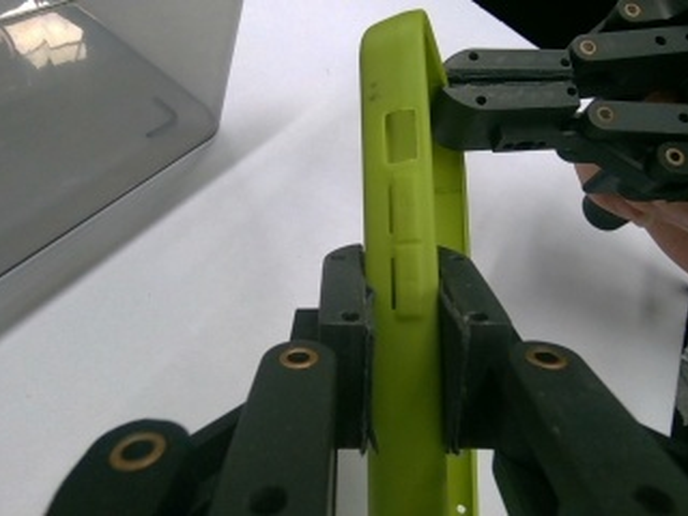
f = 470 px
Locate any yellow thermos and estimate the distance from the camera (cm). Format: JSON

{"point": null, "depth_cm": null}

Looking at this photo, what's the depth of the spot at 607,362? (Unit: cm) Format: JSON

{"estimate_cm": 25.5}

